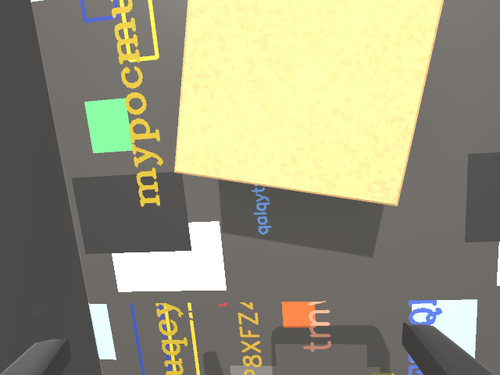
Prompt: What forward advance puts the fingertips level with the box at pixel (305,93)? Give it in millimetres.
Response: approx. 45 millimetres

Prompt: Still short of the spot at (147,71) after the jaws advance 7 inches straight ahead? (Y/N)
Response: N

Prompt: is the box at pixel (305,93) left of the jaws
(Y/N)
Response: N

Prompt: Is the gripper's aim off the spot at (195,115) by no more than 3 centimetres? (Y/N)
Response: N

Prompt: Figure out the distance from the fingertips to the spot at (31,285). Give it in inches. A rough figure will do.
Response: approx. 8 inches

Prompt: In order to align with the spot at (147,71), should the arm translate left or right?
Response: left

